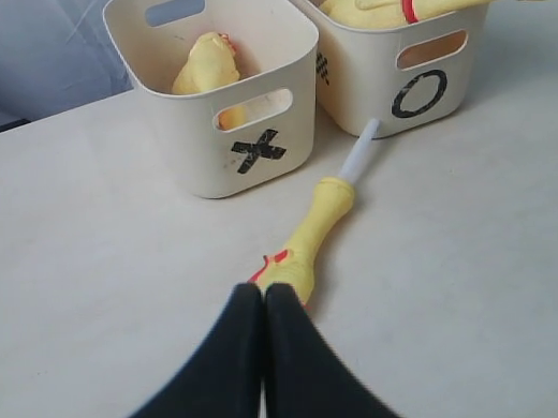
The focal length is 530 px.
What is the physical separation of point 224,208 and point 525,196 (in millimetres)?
296

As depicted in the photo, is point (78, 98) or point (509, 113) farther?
point (78, 98)

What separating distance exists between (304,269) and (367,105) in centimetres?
20.6

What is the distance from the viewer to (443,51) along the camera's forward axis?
0.55 metres

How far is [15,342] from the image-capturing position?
461 mm

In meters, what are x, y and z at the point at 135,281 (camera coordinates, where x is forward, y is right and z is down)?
(0.494, -0.134, 0.068)

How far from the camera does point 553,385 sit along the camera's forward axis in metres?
0.41

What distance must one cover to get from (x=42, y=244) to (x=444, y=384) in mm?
395

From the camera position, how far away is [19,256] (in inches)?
20.64

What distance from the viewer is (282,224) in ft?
1.73

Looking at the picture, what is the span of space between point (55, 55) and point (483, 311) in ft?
2.30

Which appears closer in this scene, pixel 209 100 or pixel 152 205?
pixel 209 100

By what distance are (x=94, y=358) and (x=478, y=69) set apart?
0.55m

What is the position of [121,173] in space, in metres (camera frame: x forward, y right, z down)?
(0.597, -0.180, -0.041)

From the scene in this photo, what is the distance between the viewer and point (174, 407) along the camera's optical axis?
7.1 centimetres

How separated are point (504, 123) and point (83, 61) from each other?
62.0cm

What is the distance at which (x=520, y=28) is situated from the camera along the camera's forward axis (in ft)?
2.38

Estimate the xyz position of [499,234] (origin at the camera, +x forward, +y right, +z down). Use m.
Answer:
(0.500, 0.203, 0.023)

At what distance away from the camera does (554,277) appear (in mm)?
466

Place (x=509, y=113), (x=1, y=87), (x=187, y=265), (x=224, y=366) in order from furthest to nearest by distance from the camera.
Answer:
(x=1, y=87), (x=509, y=113), (x=187, y=265), (x=224, y=366)

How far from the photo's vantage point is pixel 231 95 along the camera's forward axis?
45.1cm

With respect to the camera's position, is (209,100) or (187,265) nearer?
(209,100)

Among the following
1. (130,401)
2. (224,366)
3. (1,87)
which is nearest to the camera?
(224,366)
